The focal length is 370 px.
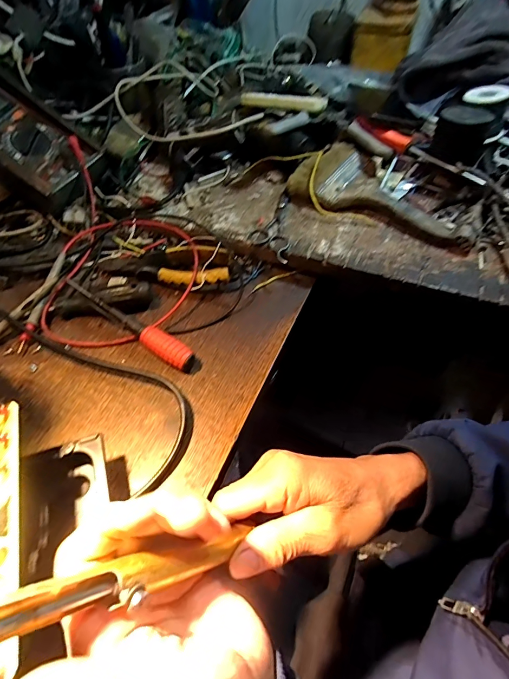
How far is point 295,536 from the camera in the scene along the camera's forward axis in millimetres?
223

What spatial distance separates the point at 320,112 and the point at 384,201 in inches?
6.84

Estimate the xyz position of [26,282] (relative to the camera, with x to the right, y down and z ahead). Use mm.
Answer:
(-267, -66, 437)

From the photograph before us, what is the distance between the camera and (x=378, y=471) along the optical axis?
26.4cm

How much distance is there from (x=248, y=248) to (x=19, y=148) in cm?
31.2

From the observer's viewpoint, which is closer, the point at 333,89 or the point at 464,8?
the point at 464,8

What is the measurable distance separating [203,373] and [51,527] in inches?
6.67

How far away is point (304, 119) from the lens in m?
0.489

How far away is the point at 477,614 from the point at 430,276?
0.953 feet

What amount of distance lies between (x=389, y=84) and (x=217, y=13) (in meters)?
0.368

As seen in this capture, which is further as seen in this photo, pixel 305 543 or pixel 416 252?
pixel 416 252

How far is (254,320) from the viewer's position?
40.3cm

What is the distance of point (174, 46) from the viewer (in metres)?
0.604

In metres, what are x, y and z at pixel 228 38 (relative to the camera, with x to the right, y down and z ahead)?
(-0.049, -0.567, 0.702)

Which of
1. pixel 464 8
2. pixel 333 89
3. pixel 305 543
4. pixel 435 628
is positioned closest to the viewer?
pixel 305 543

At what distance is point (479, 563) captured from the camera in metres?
0.308

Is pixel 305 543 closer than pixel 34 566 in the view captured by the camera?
Yes

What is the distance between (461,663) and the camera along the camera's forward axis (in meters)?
0.244

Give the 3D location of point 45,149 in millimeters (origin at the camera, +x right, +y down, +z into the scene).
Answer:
(-263, -240, 470)

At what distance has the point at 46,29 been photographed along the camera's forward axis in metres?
0.610

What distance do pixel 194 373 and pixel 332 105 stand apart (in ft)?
1.675

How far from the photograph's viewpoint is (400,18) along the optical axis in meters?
0.652

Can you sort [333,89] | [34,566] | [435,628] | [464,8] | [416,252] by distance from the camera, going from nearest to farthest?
[34,566]
[435,628]
[416,252]
[464,8]
[333,89]
